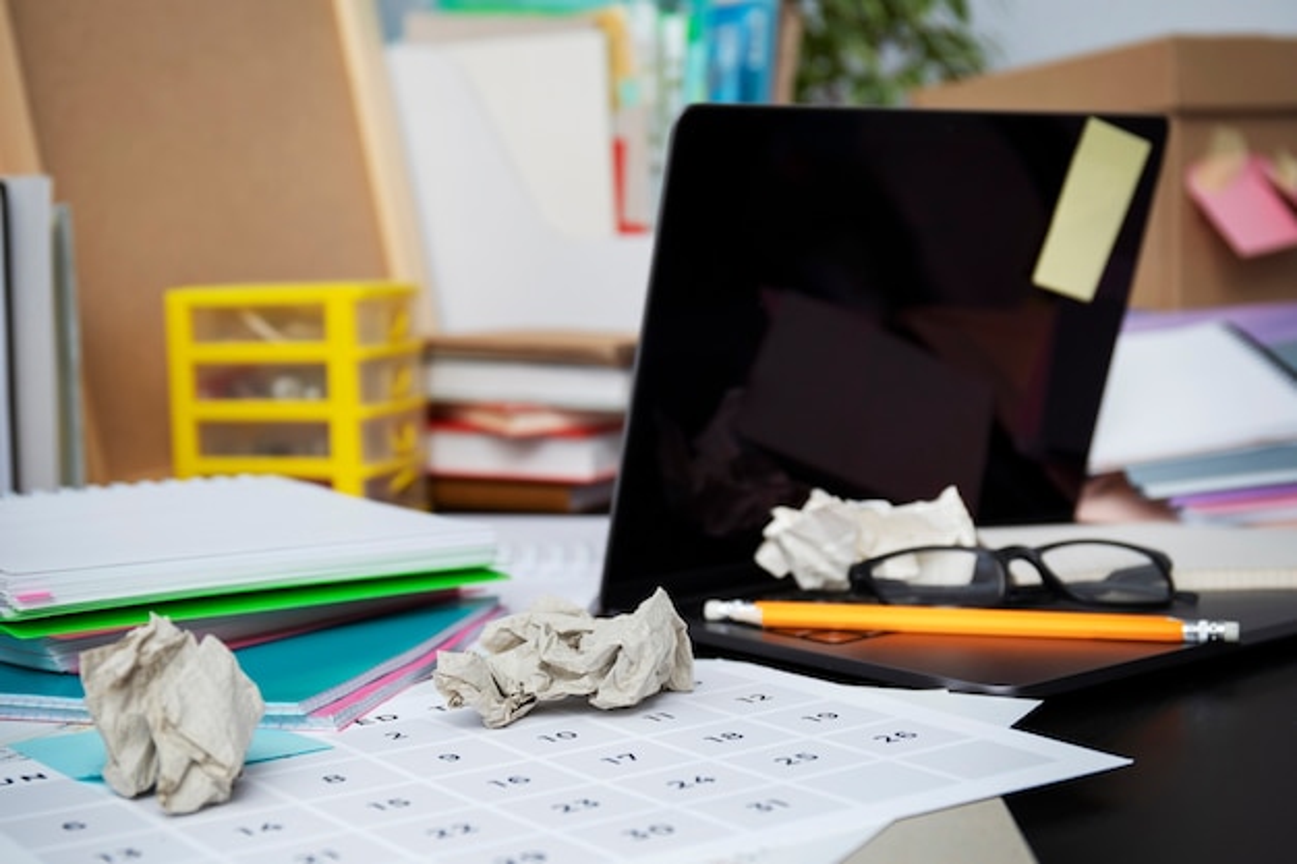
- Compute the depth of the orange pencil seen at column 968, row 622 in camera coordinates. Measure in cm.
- around 87.1cm
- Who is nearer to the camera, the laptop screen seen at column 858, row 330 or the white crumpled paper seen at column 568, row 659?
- the white crumpled paper
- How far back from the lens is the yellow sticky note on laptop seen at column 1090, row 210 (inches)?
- around 41.3in
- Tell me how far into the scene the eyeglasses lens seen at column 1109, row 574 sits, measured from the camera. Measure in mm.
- around 931mm
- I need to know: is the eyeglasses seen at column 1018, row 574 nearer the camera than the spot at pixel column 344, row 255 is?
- yes
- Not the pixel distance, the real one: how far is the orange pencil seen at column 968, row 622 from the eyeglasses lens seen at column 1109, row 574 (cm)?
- around 8.6cm
